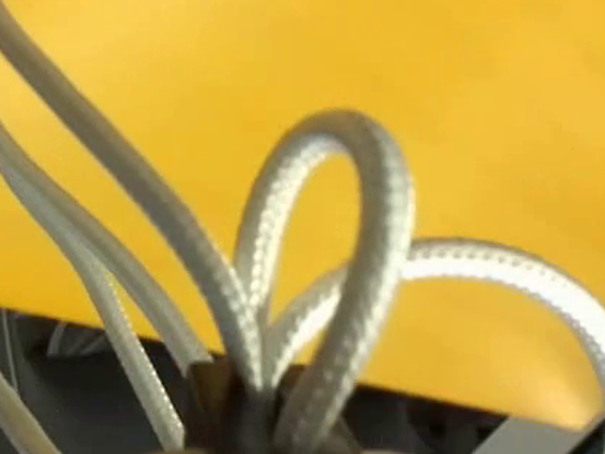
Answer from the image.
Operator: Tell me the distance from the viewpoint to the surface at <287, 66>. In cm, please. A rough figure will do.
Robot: 121
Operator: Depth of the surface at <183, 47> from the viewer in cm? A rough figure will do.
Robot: 107
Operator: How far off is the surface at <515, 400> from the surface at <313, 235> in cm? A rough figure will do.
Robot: 142
